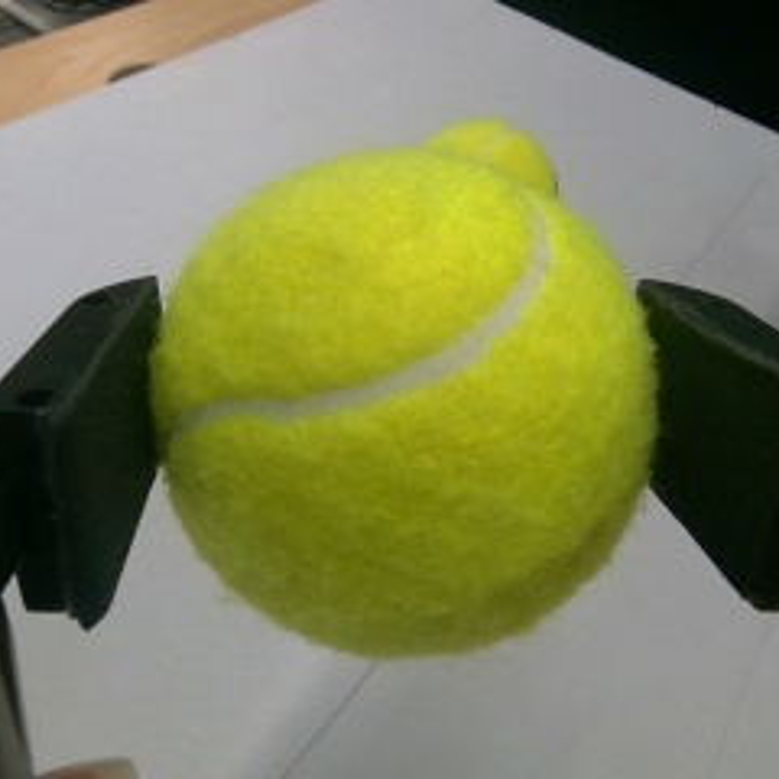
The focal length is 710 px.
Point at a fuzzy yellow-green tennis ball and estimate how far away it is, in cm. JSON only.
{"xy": [400, 397], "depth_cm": 7.6}
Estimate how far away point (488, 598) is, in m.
0.083
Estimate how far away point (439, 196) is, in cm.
8.5
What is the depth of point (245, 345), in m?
0.084
